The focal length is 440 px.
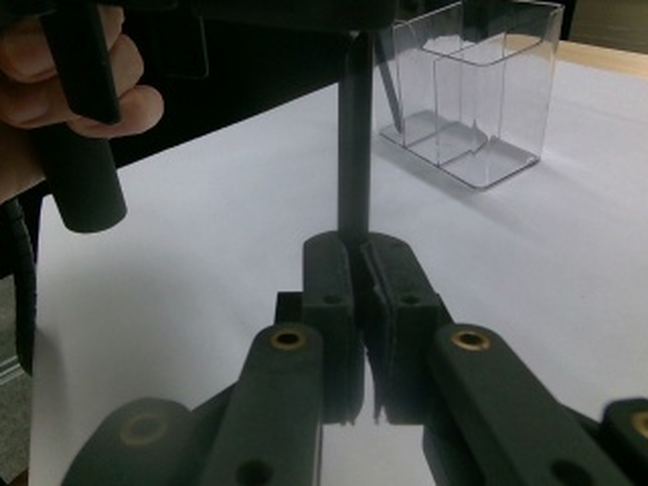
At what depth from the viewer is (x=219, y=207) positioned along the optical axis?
1.147 ft

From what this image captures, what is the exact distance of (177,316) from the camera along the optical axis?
0.265m

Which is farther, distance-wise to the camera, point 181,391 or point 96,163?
point 181,391

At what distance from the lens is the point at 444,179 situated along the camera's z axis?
1.042 ft

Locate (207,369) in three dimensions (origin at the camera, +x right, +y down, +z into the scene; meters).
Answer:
(-0.061, 0.067, 0.230)

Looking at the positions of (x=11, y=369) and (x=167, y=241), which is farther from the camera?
(x=11, y=369)

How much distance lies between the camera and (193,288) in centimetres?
28.2

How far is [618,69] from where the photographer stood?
43.4 centimetres

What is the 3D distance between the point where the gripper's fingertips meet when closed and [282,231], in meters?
0.198

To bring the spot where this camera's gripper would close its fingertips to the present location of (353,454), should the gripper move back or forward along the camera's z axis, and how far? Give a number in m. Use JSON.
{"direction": "forward", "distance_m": 0.069}

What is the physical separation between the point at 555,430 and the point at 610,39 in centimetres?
174.5

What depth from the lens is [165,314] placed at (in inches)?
10.54

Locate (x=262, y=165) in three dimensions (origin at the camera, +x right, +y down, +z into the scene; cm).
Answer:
(-5.5, -6.9, 39.0)

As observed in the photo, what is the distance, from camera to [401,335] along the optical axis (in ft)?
0.240

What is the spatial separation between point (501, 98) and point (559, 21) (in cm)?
5.1

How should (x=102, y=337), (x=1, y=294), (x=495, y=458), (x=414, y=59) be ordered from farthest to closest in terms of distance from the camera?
(x=1, y=294)
(x=414, y=59)
(x=102, y=337)
(x=495, y=458)

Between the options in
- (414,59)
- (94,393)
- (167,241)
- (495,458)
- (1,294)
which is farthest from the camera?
(1,294)

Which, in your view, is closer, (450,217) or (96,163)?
(96,163)

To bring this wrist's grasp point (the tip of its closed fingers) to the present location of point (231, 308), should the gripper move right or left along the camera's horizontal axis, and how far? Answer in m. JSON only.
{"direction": "left", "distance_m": 0.061}

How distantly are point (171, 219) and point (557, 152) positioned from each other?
0.294m

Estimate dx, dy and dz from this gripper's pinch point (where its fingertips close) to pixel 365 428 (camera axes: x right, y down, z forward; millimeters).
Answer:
(12, 74, 78)

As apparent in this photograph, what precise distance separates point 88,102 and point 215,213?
21.6 centimetres

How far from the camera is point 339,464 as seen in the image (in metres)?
0.180

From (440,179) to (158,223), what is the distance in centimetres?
22.1

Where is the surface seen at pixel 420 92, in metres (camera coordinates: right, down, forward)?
(0.065, -0.103, 0.301)

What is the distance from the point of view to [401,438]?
184 millimetres

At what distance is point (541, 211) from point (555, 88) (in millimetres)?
176
